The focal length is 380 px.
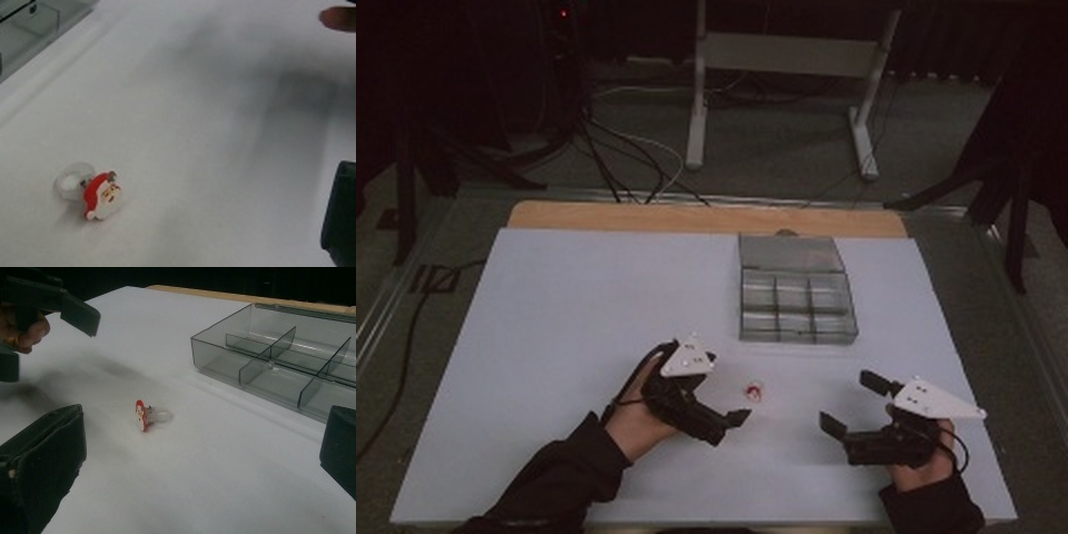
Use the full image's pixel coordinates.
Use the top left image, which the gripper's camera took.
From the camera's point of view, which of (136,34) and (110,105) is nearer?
(110,105)

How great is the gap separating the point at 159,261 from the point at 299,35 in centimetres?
25.4

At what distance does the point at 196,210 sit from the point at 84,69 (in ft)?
0.400

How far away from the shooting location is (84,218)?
0.177 meters

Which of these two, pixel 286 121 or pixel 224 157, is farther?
pixel 286 121

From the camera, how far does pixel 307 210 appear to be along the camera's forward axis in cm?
22.2

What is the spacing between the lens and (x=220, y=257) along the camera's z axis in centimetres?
18.5

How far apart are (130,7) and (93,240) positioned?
0.703 feet

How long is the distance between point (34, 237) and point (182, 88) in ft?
0.480

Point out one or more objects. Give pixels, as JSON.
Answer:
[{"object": "Santa ring", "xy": [98, 194]}]

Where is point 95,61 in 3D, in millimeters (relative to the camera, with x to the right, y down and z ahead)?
(-58, -50, 260)

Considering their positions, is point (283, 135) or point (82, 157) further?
point (283, 135)

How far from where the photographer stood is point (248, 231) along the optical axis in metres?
0.200

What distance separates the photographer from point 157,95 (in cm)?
25.4

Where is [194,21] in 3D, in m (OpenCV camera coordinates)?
(0.012, -0.092, 0.329)

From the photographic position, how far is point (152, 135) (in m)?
0.228

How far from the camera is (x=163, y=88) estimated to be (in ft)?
0.854

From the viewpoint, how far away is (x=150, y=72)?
0.269 m
